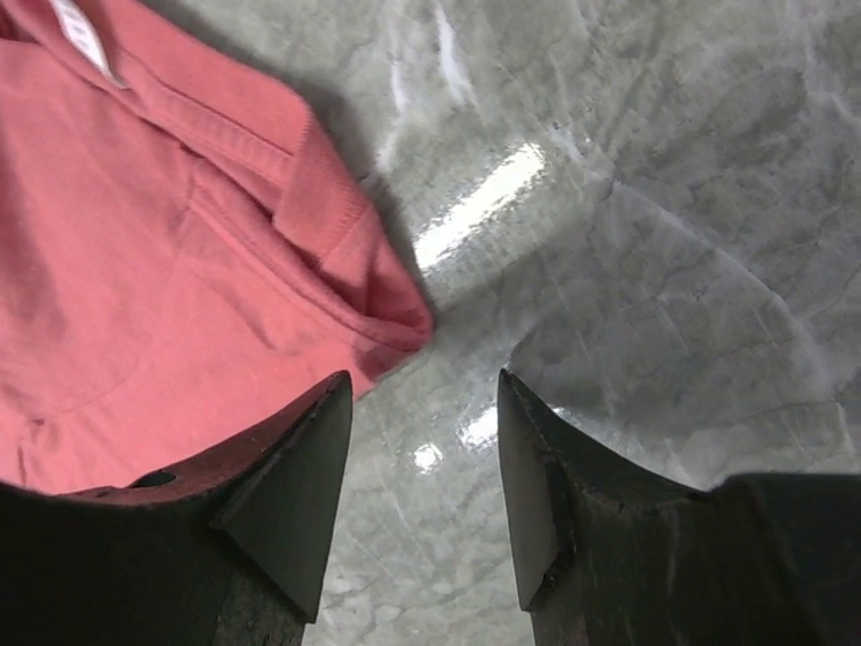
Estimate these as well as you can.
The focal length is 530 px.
Input: you're the gripper. is the red fabric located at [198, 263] less than 6 inches from your fingertips? True or false?
Output: true
